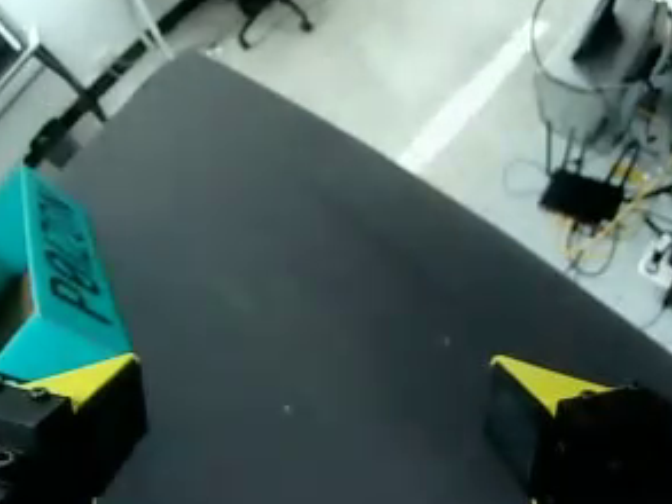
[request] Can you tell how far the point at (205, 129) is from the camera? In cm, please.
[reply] 76.9 centimeters
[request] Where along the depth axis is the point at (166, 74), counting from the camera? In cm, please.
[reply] 96.1 centimeters
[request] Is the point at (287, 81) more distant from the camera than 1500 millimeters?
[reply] yes
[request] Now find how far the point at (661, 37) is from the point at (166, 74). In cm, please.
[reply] 125.4 centimeters
